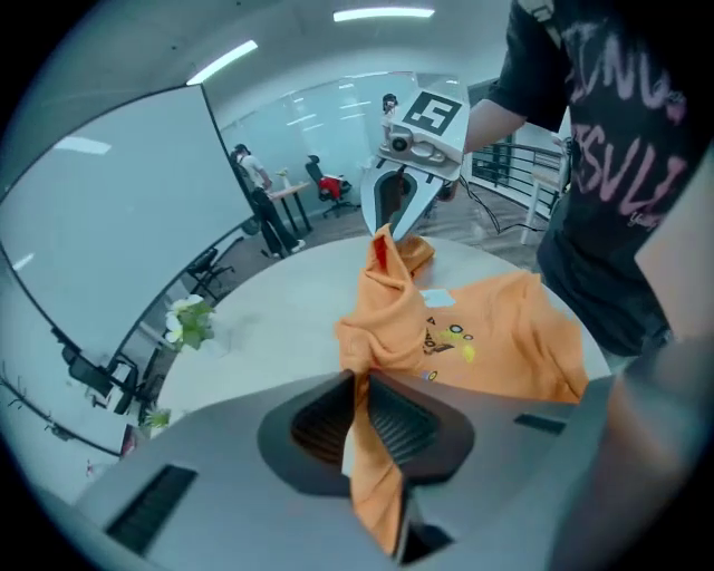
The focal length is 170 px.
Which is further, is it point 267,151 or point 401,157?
point 267,151

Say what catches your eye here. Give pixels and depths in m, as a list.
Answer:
- cloth [491,335]: 0.203 m

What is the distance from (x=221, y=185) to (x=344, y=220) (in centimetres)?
211.9

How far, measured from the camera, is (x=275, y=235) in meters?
2.101

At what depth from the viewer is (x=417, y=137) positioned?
0.147 m

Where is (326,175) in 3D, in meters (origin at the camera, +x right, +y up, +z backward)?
(-0.514, 1.888, -2.475)

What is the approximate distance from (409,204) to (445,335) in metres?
0.186

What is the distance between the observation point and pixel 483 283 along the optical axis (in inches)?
10.33

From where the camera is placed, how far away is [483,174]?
268.4 centimetres

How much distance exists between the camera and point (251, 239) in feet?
10.722

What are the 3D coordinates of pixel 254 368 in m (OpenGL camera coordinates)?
(-0.198, -0.156, -0.278)

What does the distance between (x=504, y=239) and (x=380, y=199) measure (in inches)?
80.24

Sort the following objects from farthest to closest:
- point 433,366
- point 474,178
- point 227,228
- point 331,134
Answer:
1. point 474,178
2. point 331,134
3. point 227,228
4. point 433,366

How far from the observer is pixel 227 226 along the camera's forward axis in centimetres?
76.7

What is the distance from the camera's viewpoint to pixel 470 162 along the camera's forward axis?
256.6 cm

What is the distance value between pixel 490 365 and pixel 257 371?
1.258ft

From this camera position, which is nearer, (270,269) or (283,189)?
(270,269)

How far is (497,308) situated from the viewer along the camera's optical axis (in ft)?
0.735
